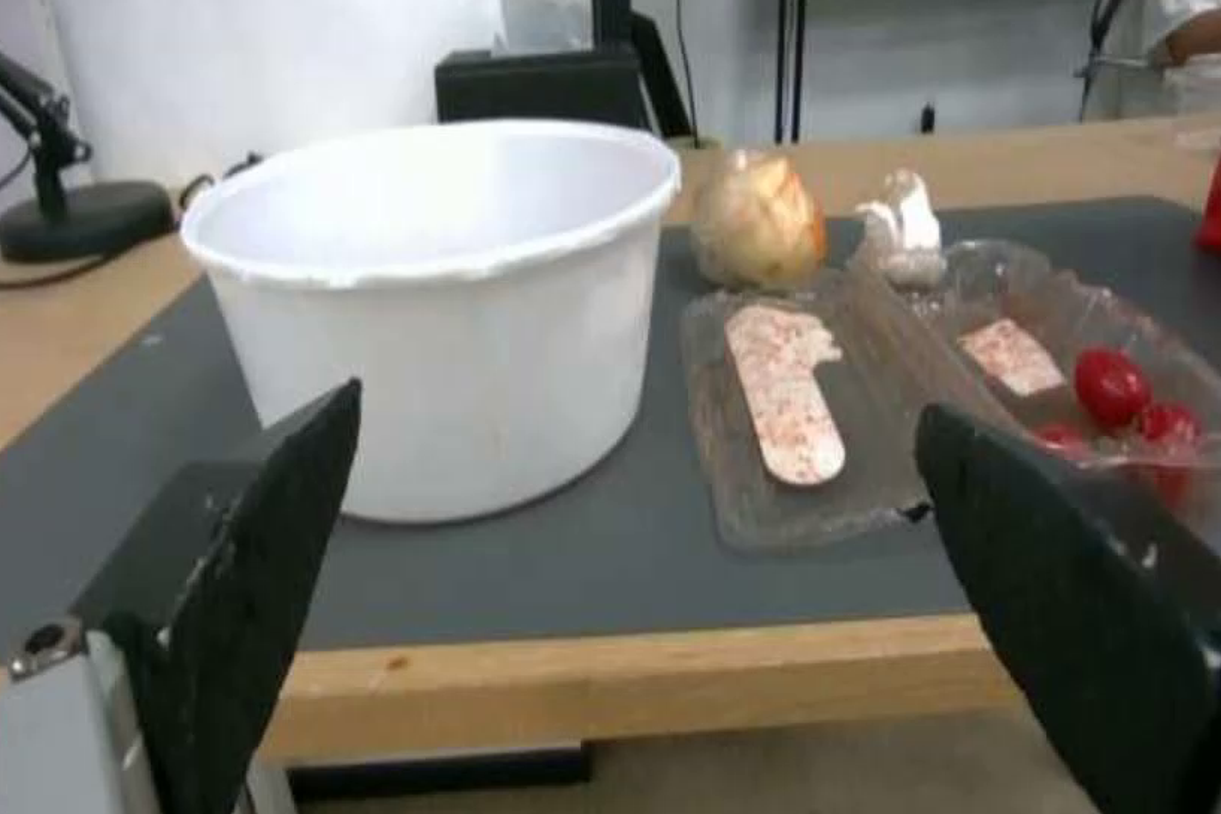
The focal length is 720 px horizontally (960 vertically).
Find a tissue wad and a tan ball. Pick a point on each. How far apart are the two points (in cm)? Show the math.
Tissue wad: at (902, 223), depth ≈ 46.5 cm
Tan ball: at (756, 218), depth ≈ 44.7 cm
Difference in the image plane ≈ 10.0 cm
Depth difference = 46.5 - 44.7 = 1.8 cm
Straight-line distance = √(difference in the image plane² + depth difference²) = √(10.0² + 1.8²) = 10.2 cm
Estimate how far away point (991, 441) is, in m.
0.103
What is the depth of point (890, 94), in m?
2.986
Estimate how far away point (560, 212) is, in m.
0.408
